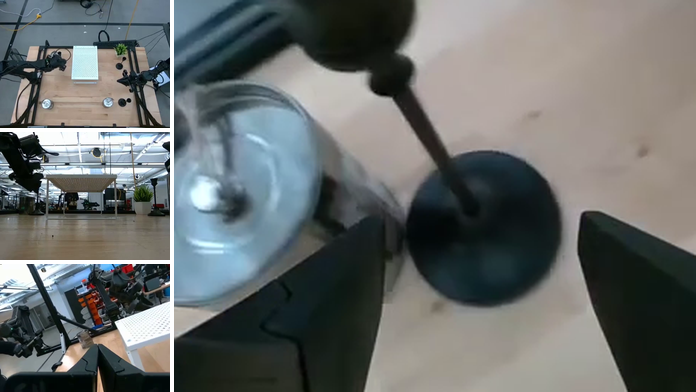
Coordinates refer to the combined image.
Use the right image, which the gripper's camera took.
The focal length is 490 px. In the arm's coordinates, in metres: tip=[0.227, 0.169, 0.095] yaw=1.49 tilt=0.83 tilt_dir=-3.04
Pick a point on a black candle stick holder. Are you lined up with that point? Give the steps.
Black candle stick holder: pixel (473, 231)
Where the gripper would land if it went straight down: (508, 305)
Error right in the image: about -0.013 m
Error up in the image: about 0.031 m
Image right, in the arm's axes = (cos(yaw), sin(yaw)) = (cos(1.49), sin(1.49)) = (0.081, 0.997)
Image up, in the arm's axes = (-sin(yaw), cos(yaw)) = (-0.997, 0.081)
Move = error right * image right + error up * image up = -0.013 * (0.081, 0.997) + 0.031 * (-0.997, 0.081) = (-0.032, -0.010) m
New position = tip + move = (0.227, 0.169) + (-0.032, -0.010) = (0.195, 0.159) m
Distance to move = sqrt((-0.032)^2 + (-0.010)^2) = 0.034 m
Lined up (within 0.02 m)? 0.034 >= 0.02, so no
